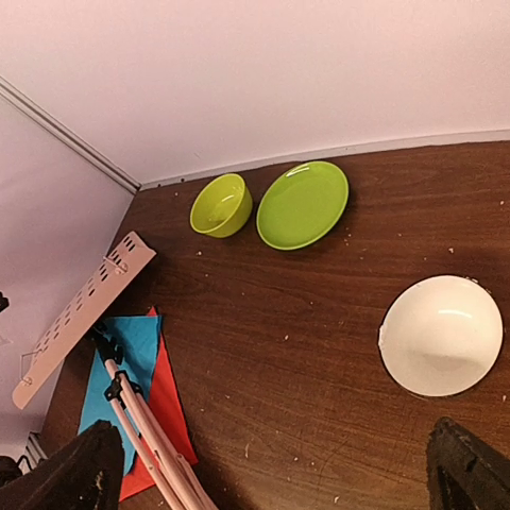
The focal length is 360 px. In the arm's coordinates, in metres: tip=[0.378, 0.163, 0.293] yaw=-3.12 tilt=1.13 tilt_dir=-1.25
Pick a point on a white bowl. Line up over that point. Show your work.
White bowl: pixel (441, 335)
Spot straight below the gripper: (431, 454)
Offset right in the picture ≈ 0.031 m
Offset up in the picture ≈ 0.111 m
Picture right, in the arm's axes = (cos(yaw), sin(yaw)) = (cos(-3.12), sin(-3.12)) = (-1.000, -0.022)
Picture up, in the arm's axes = (-sin(yaw), cos(yaw)) = (0.022, -1.000)
Move = offset right × picture right + offset up × picture up = 0.031 × (-1.000, -0.022) + 0.111 × (0.022, -1.000) = (-0.029, -0.112) m
New position = tip + move = (0.378, 0.163) + (-0.029, -0.112) = (0.349, 0.051) m
Length of the move = √((-0.029)² + (-0.112)²) = 0.116 m
Already lined up (within 0.02 m)? 0.116 ≥ 0.02, so no
